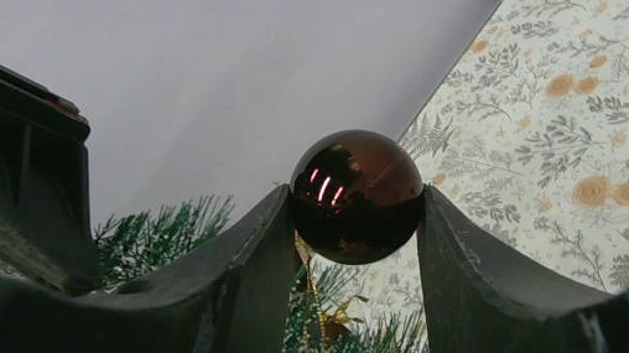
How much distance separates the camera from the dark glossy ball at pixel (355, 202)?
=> The camera is 11.9 cm from the dark glossy ball at pixel (355, 202).
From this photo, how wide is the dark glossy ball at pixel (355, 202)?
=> My estimate is 3.5 cm.
